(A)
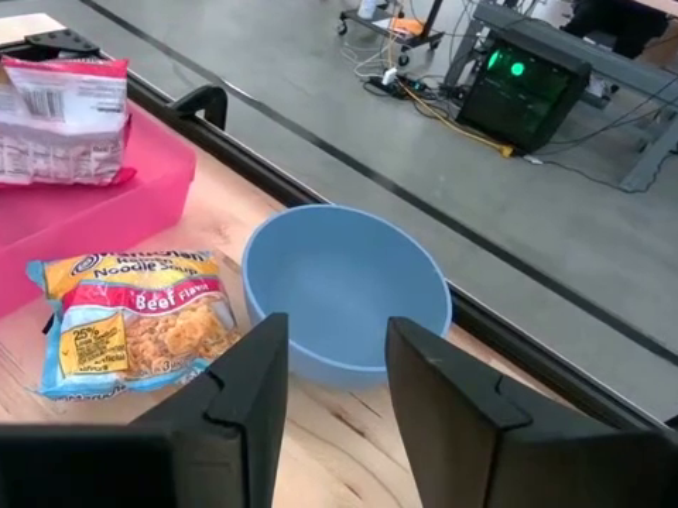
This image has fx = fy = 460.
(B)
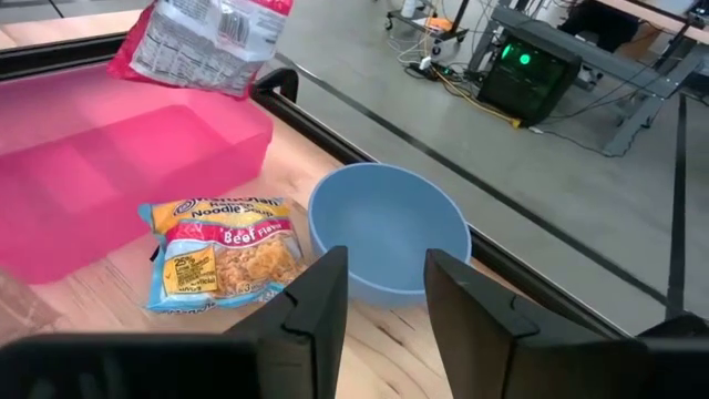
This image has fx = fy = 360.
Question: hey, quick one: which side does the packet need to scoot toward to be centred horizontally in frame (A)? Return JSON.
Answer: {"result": "right"}

